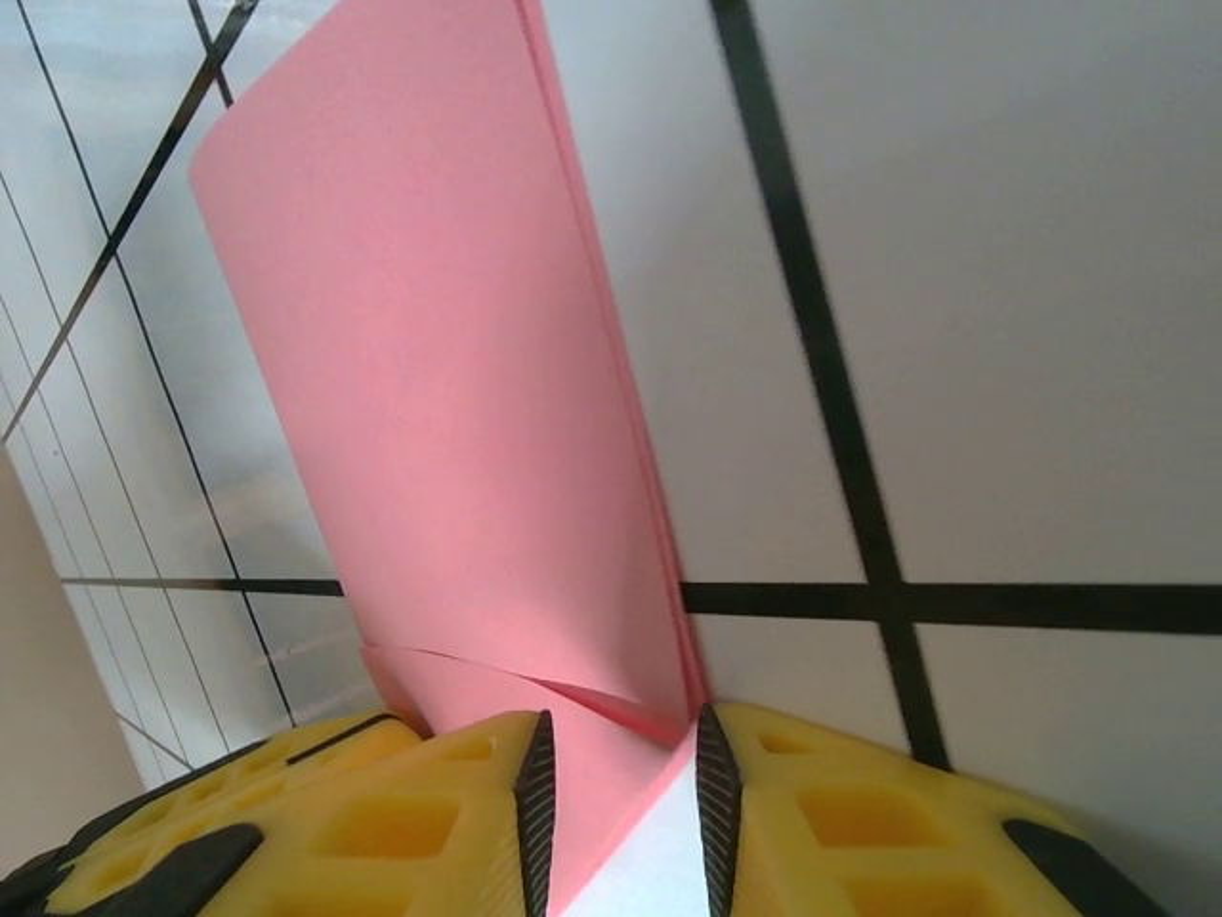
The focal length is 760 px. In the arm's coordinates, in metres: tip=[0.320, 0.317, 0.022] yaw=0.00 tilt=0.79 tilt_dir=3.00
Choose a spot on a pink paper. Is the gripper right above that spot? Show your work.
Pink paper: pixel (392, 195)
Spot straight below the gripper: (668, 715)
Offset right in the picture ≈ -0.049 m
Offset up in the picture ≈ 0.064 m
Picture right, in the arm's axes = (cos(yaw), sin(yaw)) = (cos(0.00), sin(0.00)) = (1.000, 0.000)
Picture up, in the arm's axes = (-sin(yaw), cos(yaw)) = (0.000, 1.000)
Move = offset right · picture right + offset up · picture up = -0.049 · (1.000, 0.000) + 0.064 · (0.000, 1.000) = (-0.049, 0.064) m
New position = tip + move = (0.320, 0.317) + (-0.049, 0.064) = (0.271, 0.381) m
Length of the move = √((-0.049)² + 0.064²) = 0.081 m
Lined up (within 0.02 m)? 0.081 ≥ 0.02, so no
